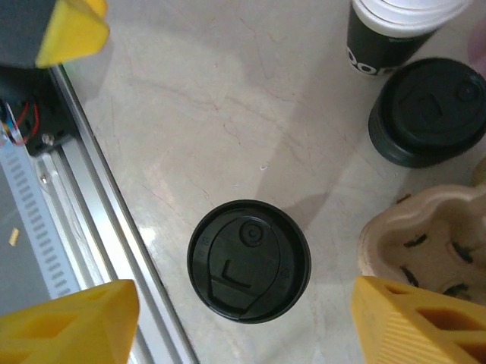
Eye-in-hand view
Input: Taking the round black lid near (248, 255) as reference, does the cup lie to the right or left of it in the picture?
Output: right
Input: with the round black lid as reference, is the cup up or down in the image
Output: up
